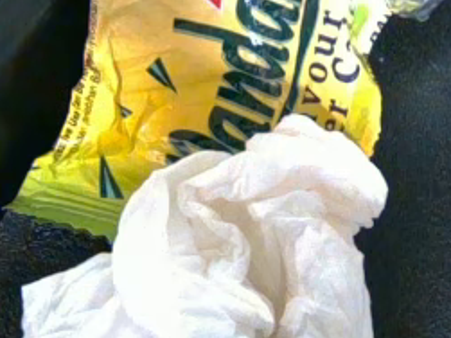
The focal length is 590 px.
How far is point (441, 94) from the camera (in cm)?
11.7
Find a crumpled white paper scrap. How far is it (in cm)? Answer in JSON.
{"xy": [205, 333], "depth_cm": 7.7}
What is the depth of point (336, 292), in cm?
8.4
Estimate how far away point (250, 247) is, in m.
0.085
